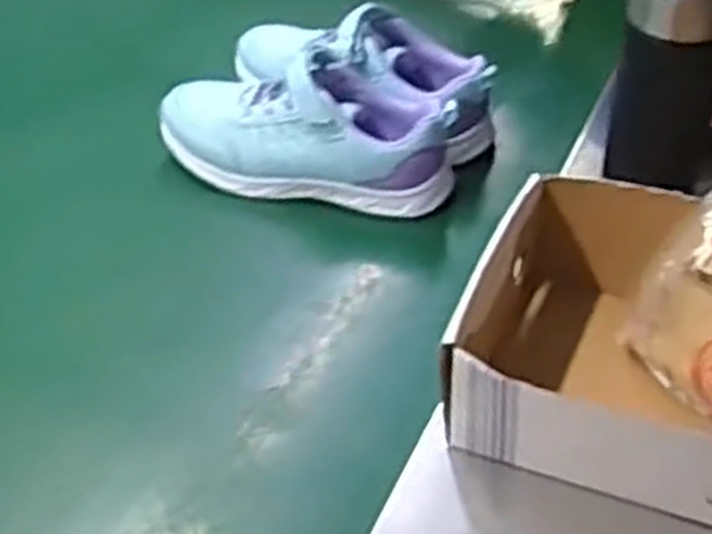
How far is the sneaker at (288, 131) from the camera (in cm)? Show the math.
Edge pixels: (158, 107), (447, 148)
Real span across the line of sight ≈ 22.9 cm
Span in the image = √((447 - 158)² + (148 - 107)²) = 292 px
Focal length ≈ 1020 px
Distance from the camera = focal length · real span / span in the image = 1020 · 22.9 / 292 = 80.0 cm
